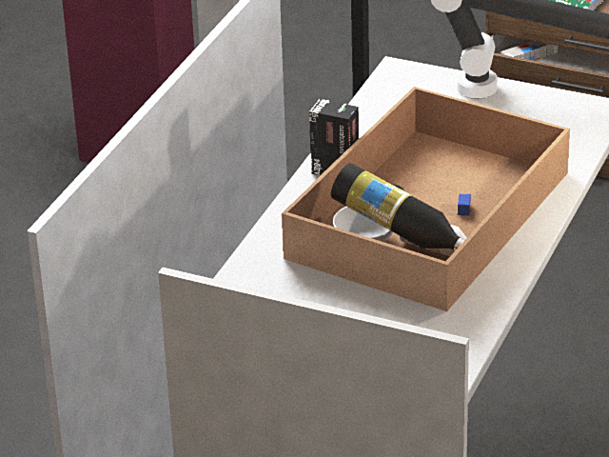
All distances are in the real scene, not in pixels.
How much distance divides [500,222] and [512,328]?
123.1 centimetres

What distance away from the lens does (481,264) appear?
176.05 inches

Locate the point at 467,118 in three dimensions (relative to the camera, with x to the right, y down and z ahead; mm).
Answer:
(378, -255, 4849)

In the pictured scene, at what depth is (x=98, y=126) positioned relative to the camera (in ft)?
20.79

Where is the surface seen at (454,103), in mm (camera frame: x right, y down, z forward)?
(347, -290, 4847)

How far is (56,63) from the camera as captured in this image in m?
6.95

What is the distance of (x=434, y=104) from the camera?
487.9 cm

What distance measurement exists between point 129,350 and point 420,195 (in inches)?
30.49

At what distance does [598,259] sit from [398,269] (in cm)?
168.4

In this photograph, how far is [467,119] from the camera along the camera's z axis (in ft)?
15.91

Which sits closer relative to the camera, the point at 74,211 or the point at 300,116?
the point at 74,211

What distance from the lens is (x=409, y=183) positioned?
187.76 inches

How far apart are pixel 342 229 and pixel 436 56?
258.1 centimetres

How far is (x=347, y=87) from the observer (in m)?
6.76

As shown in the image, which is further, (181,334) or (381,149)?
(381,149)

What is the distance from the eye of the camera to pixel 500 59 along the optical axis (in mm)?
6246

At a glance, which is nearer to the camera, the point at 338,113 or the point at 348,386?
the point at 348,386

